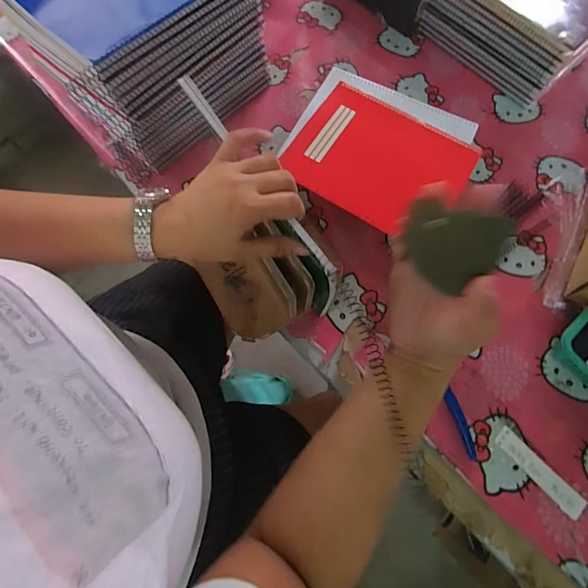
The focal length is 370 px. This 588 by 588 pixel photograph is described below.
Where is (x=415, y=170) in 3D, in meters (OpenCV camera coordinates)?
(0.179, -0.183, 0.514)

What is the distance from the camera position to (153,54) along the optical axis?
41.8 cm

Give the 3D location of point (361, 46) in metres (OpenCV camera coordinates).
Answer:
(0.123, -0.448, 0.614)

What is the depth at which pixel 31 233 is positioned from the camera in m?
0.33

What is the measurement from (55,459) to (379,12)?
2.592ft

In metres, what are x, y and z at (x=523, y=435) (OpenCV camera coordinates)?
(0.281, 0.167, 0.460)

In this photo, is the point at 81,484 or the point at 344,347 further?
the point at 344,347

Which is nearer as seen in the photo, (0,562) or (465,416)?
(0,562)

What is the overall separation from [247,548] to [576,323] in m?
0.43

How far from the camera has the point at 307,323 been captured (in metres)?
0.50

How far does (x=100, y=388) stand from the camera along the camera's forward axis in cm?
24.8

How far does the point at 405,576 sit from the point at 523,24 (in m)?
1.32

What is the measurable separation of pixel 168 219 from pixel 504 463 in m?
0.46

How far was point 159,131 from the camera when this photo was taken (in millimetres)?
504

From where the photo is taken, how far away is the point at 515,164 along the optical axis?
1.811 ft

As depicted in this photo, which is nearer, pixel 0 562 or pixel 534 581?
pixel 0 562

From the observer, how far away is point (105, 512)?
205 mm

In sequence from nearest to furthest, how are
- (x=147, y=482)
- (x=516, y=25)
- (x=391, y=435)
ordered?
(x=147, y=482)
(x=391, y=435)
(x=516, y=25)

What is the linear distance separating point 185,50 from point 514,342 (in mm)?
570

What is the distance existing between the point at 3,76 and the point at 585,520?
1663mm

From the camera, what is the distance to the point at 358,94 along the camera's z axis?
1.795 ft

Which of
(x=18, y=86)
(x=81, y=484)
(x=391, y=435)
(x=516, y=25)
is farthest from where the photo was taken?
(x=18, y=86)

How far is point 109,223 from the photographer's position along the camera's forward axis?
0.33 m
